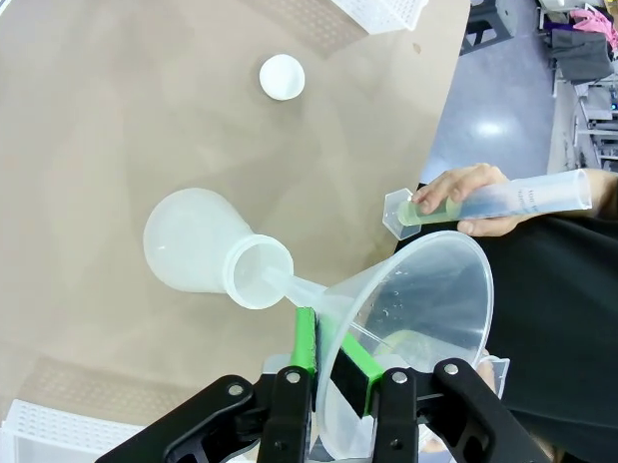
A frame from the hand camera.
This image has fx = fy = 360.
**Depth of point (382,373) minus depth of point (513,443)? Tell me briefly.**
3.5 centimeters, approximately.

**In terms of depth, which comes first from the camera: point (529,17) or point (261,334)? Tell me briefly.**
Looks like point (261,334).

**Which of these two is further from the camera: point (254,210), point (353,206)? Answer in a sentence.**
Point (353,206) is more distant.

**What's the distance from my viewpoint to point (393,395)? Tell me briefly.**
9.2 centimeters from the camera.

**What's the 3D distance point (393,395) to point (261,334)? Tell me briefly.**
Approximately 35.0 centimeters.

